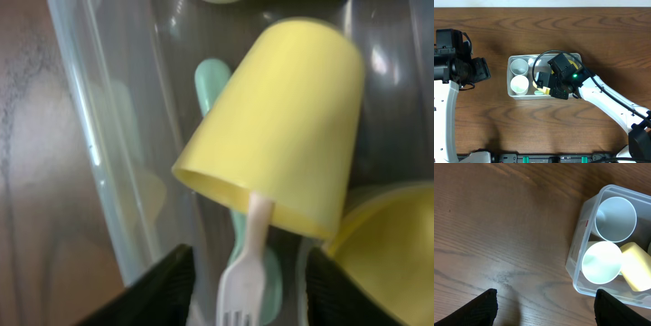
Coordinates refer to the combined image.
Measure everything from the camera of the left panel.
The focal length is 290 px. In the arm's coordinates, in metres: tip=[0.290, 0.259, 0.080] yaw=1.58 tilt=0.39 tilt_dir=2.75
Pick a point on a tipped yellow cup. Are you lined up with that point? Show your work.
Tipped yellow cup: pixel (275, 127)
Where the gripper would land: (223, 207)
Error right in the picture ~ 0.012 m
Error up in the picture ~ 0.046 m
Picture right, in the arm's axes = (cos(yaw), sin(yaw)) = (cos(1.58), sin(1.58)) = (-0.009, 1.000)
Picture up, in the arm's axes = (-sin(yaw), cos(yaw)) = (-1.000, -0.009)
Move = error right * picture right + error up * picture up = 0.012 * (-0.009, 1.000) + 0.046 * (-1.000, -0.009) = (-0.046, 0.012) m
Target = tip + move = (0.290, 0.259) + (-0.046, 0.012) = (0.244, 0.271) m
Length of the move = sqrt((-0.046)**2 + 0.012**2) = 0.048 m
Lined up (within 0.02 m)? 0.048 >= 0.02, so no
